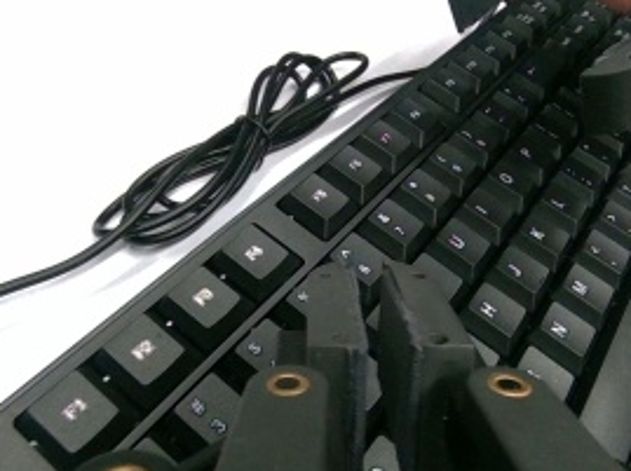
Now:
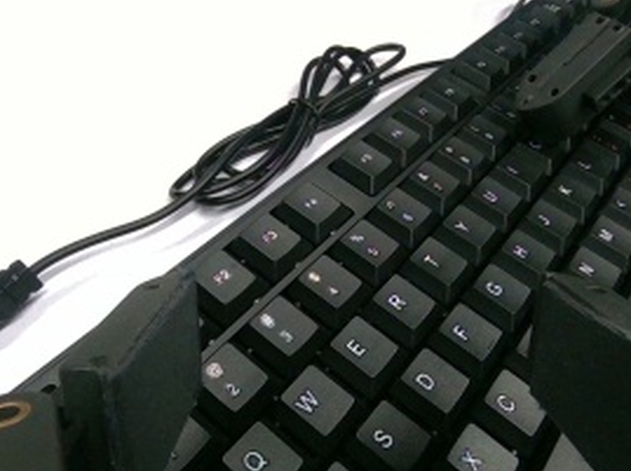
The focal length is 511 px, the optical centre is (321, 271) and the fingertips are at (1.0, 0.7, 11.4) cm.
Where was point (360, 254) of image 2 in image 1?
[307, 316]
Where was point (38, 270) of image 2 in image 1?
out of view
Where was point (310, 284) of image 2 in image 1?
[249, 357]
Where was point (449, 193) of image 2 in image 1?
[411, 238]
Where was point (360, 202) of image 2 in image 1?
[310, 249]
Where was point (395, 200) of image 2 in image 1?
[350, 247]
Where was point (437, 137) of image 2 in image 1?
[400, 168]
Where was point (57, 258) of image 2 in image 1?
out of view
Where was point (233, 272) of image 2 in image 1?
[157, 344]
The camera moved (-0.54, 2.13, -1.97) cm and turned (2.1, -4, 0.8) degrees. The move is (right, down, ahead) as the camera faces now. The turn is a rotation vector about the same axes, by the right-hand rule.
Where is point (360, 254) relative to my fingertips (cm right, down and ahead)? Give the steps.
Match in image 1: (307, 316)
Lens distortion: small
Corrected for the turn = (307, 316) rotated by (-2.1, 4, -0.8) degrees = (343, 335)
Parallax in y = 335 − 254 = 81 px
Pixels from centre = 335 − 271 = 64 px
Depth = (focal length × move down − pixels from centre × move ahead) / parallax = (511 × 2.13 − 64 × (-1.97)) / 81 = (1088.43 − (-126.08)) / 81 = 1214.51 / 81 = 15.0 cm
Right of the camera = (x − centre x) × depth / focal length = (360 − 321) × 15.0 / 511 = 1.1 cm
Down from the camera = (y − centre y) × depth / focal length = (254 − 271) × 15.0 / 511 = -0.5 cm
Offset = (right, down, depth) − fingertips = (1.1, -0.5, 15.0) − (1.0, 0.7, 11.4) = (0.1, -1.2, 3.6) cm
Between the fingers? no
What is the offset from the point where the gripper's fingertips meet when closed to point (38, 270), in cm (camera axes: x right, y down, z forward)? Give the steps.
Match in image 1: out of view, so can't triangulate
Depth ≈ 14.8 cm
Right of the camera = (x − centre x) × depth / focal length = (38 − 321) × 14.8 / 511 = -8.2 cm
Down from the camera = (y − centre y) × depth / focal length = (270 − 271) × 14.8 / 511 = 0.0 cm
Offset = (right, down, depth) − fingertips = (-8.2, 0.0, 14.8) − (1.0, 0.7, 11.4) = (-9.2, -0.7, 3.4) cm
Between the fingers? no
